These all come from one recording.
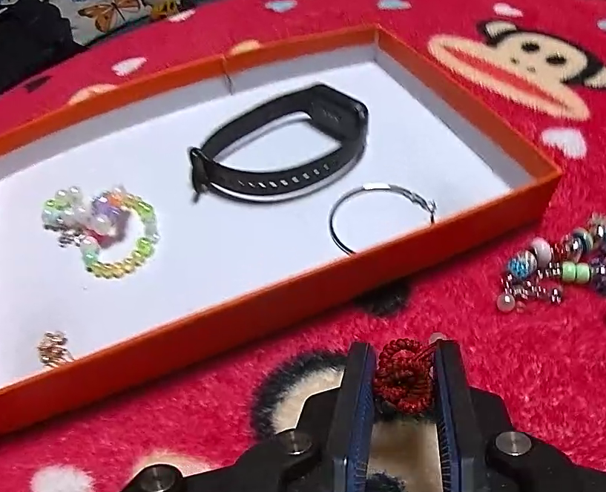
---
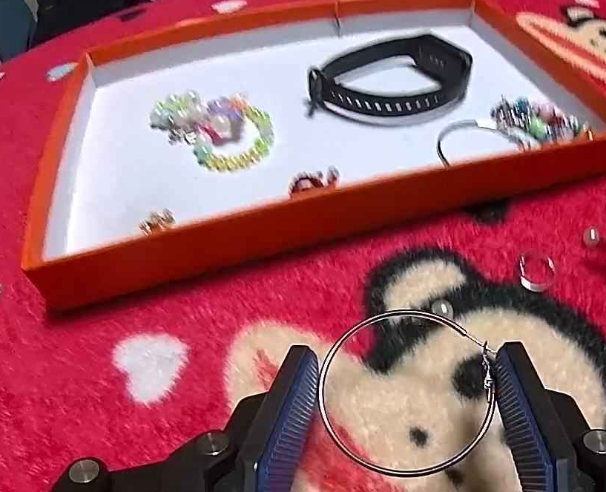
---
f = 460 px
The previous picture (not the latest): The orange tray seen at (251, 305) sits 16cm from the camera.
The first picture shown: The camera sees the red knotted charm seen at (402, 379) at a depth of 12cm.
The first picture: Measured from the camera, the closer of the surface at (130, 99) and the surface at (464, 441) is the surface at (464, 441).
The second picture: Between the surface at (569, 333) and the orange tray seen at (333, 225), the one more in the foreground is the surface at (569, 333).
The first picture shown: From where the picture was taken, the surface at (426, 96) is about 27cm away.
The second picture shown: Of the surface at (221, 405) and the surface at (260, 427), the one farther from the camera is the surface at (221, 405).
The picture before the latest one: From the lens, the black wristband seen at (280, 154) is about 25cm away.
